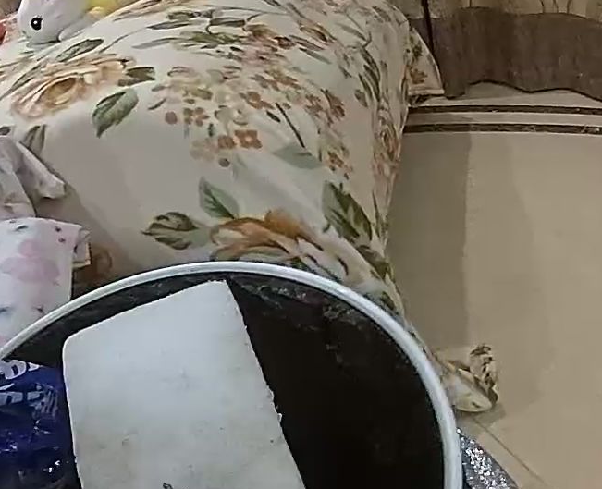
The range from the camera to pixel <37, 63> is 32.3 inches.
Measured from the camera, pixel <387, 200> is 34.0 inches away.
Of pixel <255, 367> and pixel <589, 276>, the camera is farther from pixel <589, 276>.
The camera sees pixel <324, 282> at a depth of 8.6 inches.
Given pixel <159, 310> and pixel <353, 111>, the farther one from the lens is pixel <353, 111>.
